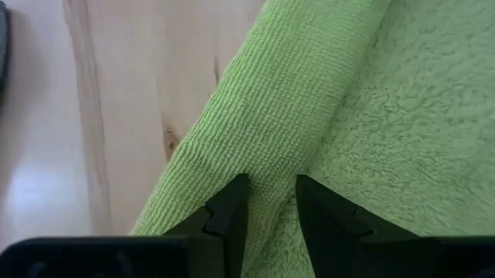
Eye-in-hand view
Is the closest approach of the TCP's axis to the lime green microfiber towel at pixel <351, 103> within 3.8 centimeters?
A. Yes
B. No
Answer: B
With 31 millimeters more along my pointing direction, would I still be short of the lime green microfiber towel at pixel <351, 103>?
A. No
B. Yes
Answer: A
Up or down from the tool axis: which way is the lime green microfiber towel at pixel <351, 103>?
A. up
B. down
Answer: A
